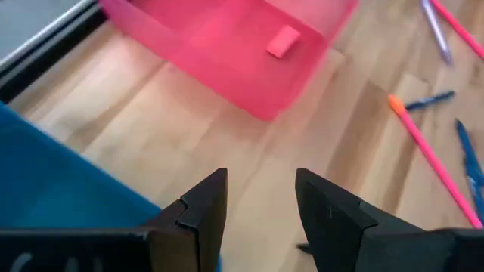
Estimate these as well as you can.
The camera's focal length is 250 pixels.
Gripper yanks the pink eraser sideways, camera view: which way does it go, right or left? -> left
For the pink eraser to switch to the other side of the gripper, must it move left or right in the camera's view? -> left
